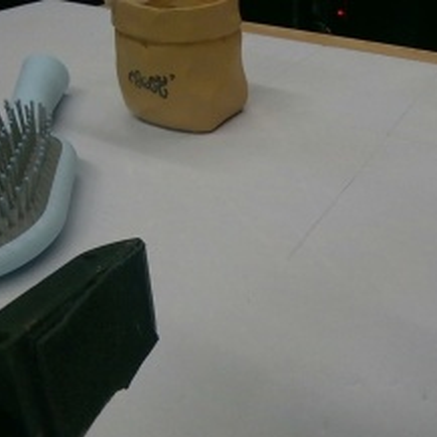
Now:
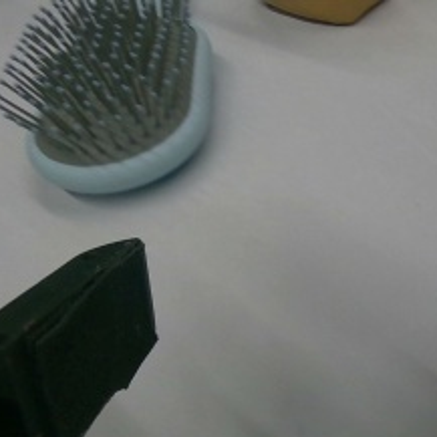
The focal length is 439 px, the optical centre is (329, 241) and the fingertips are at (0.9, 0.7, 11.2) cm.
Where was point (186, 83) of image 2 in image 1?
[45, 187]
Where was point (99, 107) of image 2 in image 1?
out of view
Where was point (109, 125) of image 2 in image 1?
out of view
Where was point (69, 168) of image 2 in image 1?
out of view
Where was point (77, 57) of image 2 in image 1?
out of view
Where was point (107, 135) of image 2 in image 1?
out of view
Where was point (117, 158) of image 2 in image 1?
out of view
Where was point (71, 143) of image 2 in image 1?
out of view
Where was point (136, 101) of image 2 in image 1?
out of view
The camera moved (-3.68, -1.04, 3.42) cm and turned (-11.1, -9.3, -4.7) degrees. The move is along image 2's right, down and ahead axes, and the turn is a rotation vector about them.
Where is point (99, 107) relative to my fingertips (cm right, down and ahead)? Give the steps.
In image 1: out of view, so can't triangulate
Depth by eye ≈ 15.8 cm
Right of the camera = (x - centre x) × depth / focal length = (99 - 329) × 15.8 / 439 = -8.3 cm
Down from the camera = (y - centre y) × depth / focal length = (107 - 241) × 15.8 / 439 = -4.8 cm
From the fingertips = (right, down, depth) - fingertips = (-8.3, -4.8, 15.8) - (0.9, 0.7, 11.2) = (-9.2, -5.5, 4.6) cm
Between the fingers? no
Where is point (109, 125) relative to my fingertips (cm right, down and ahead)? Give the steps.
In image 1: out of view, so can't triangulate
Depth by eye ≈ 15.6 cm
Right of the camera = (x - centre x) × depth / focal length = (109 - 329) × 15.6 / 439 = -7.8 cm
Down from the camera = (y - centre y) × depth / focal length = (125 - 241) × 15.6 / 439 = -4.1 cm
From the fingertips = (right, down, depth) - fingertips = (-7.8, -4.1, 15.6) - (0.9, 0.7, 11.2) = (-8.7, -4.8, 4.4) cm
Between the fingers? no
